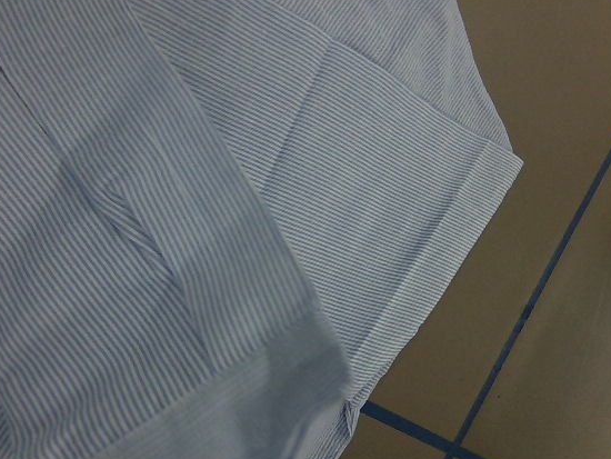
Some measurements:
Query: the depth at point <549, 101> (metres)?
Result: 0.407 m
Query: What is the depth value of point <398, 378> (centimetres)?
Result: 37.9 cm
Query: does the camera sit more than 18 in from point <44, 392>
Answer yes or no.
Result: No
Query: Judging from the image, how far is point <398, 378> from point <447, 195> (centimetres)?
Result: 13.8 cm
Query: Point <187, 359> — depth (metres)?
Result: 0.234 m
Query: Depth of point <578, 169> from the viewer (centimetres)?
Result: 44.2 cm
